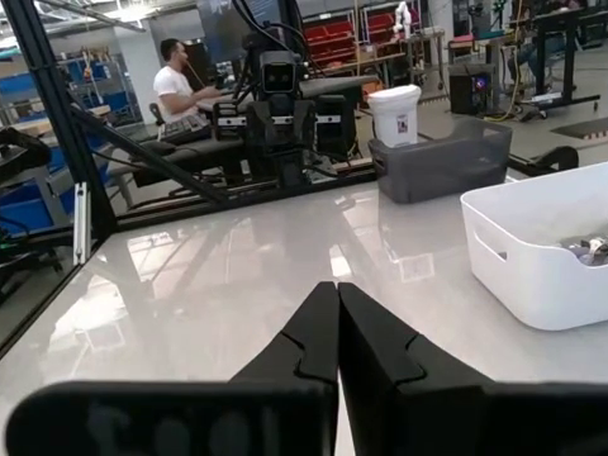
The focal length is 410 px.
Point x=348, y=251 is how far from the camera? Tell me briefly.
Depth: 21.8 inches.
By what amount is point x=318, y=128 deeper than point x=319, y=302? Tell me briefly.
About 20.4 inches further away.
Along the viewing direction, how far away is point x=223, y=261? Tell me briefly.
Around 23.9 inches.
Does point x=502, y=148 or point x=479, y=302 sit farther from the camera? Tell me briefly.
point x=502, y=148
